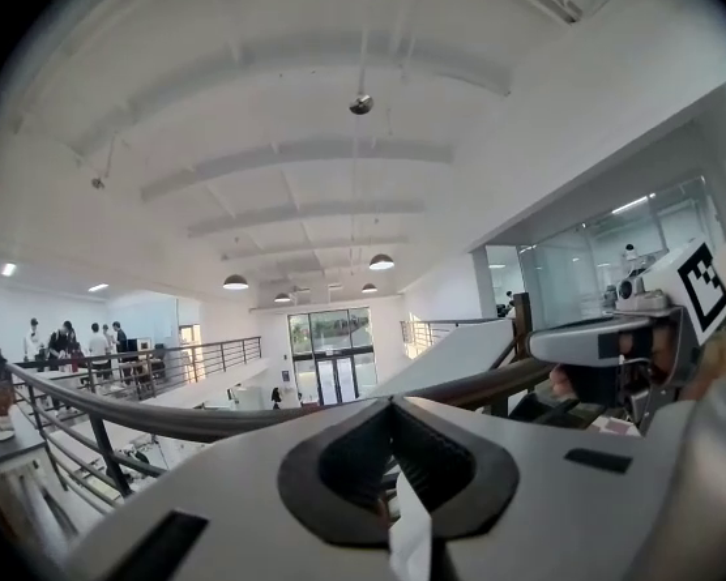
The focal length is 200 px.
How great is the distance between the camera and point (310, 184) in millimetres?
3435

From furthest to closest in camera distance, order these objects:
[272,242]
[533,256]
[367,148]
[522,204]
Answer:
[272,242]
[533,256]
[367,148]
[522,204]

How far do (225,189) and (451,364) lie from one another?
451.8cm

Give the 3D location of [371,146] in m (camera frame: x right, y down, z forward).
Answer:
(0.085, -2.236, 2.707)

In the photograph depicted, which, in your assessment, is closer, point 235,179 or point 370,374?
point 235,179

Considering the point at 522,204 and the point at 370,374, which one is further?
the point at 370,374

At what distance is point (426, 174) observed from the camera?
3.291 metres

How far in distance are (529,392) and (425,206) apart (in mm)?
4032

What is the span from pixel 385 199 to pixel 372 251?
2.218 metres

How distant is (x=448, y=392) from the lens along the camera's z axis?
15.21 inches

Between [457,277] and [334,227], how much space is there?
3.166 meters

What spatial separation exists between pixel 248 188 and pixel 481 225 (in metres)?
3.970

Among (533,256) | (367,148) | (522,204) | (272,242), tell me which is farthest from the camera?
(272,242)

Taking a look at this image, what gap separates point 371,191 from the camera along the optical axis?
12.304 ft

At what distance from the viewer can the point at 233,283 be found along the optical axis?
358.1 cm

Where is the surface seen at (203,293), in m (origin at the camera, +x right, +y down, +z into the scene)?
(-4.037, 0.030, 4.348)

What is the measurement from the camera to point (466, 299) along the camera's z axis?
3.382 m

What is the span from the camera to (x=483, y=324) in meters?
1.986

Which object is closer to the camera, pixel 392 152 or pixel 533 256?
pixel 392 152

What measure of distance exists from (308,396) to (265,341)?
238.7 cm

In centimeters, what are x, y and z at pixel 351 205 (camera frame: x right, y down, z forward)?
(-26.3, -184.5, 413.9)

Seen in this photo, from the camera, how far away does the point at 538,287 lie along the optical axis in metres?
3.164

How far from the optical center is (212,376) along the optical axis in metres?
4.194
